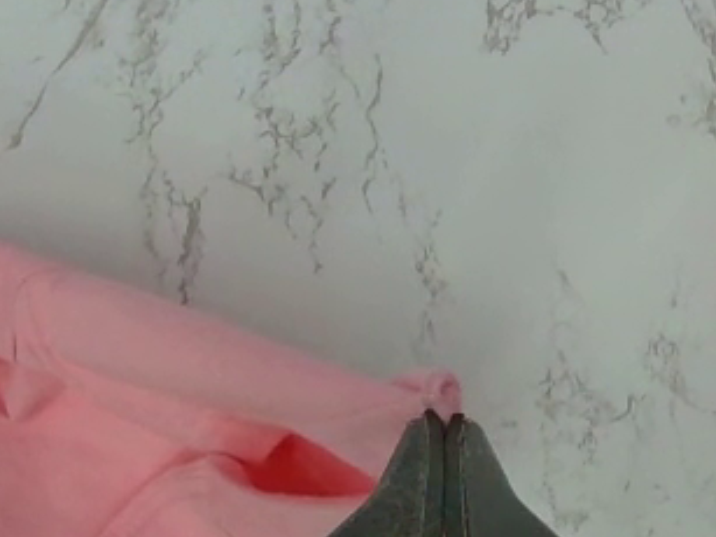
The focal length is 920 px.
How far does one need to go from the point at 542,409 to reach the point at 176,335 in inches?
5.97

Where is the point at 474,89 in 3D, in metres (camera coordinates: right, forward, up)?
(0.051, 0.393, 0.076)

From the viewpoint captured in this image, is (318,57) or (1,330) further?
(318,57)

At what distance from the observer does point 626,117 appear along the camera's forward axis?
39.6 cm

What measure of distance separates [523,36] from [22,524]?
28.0cm

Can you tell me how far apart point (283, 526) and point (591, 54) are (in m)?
0.240

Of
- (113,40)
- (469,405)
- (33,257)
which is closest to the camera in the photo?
(33,257)

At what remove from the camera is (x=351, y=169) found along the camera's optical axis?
38.1 cm

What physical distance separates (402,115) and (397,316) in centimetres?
8.6

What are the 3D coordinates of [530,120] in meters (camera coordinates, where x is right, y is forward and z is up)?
(0.075, 0.392, 0.064)

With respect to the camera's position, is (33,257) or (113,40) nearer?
(33,257)

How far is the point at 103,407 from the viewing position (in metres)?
0.334

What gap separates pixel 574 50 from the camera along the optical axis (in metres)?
0.401

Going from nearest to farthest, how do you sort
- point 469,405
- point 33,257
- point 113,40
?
point 33,257, point 469,405, point 113,40

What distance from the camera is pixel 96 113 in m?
0.380

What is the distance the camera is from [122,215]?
1.216ft

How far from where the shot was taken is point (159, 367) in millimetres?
302

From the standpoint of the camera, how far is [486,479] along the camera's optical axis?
113 millimetres

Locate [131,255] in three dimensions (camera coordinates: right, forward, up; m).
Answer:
(-0.087, 0.368, 0.005)

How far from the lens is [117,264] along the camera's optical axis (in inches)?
14.44

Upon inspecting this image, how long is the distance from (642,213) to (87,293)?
22.7 centimetres

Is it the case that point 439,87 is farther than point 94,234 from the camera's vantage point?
Yes

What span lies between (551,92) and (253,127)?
0.129 metres
